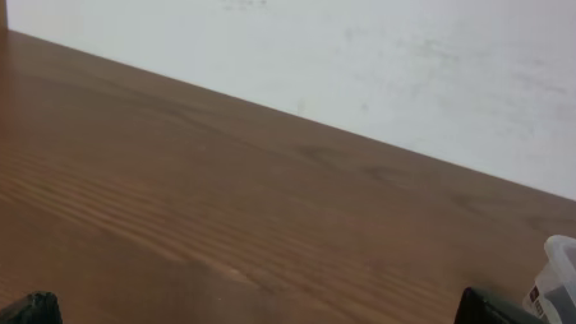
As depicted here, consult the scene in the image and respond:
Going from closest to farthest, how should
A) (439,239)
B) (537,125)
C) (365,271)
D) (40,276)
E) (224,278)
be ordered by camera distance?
(40,276) → (224,278) → (365,271) → (439,239) → (537,125)

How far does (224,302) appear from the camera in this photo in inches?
11.92

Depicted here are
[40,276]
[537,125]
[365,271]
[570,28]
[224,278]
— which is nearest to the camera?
[40,276]

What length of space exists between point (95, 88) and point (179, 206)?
0.268 m

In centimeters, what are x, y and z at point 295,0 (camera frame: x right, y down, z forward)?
(0.9, -21.6, 55.8)

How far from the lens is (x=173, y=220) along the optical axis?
1.198 ft

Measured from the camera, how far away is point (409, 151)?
62.8 centimetres

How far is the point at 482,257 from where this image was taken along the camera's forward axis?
0.445 m

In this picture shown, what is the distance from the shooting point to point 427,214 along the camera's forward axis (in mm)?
488

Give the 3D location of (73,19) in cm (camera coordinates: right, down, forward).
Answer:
(-33.6, -22.3, 61.8)

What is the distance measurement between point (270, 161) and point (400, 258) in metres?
0.182

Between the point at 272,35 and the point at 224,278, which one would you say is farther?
the point at 272,35

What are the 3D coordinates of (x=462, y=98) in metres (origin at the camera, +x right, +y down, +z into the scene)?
(0.235, -0.085, 0.584)

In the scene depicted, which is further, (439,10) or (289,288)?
(439,10)

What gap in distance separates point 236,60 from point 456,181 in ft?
1.150

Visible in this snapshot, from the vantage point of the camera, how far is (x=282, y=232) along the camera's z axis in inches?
15.40

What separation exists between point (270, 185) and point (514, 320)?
1.245 ft

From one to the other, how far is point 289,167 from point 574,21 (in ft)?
1.246

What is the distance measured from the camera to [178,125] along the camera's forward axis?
51.3 centimetres

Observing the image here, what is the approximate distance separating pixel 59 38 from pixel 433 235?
0.619 m

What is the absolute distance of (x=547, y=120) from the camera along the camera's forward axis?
1.903 feet

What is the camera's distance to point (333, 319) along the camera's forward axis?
0.320 meters
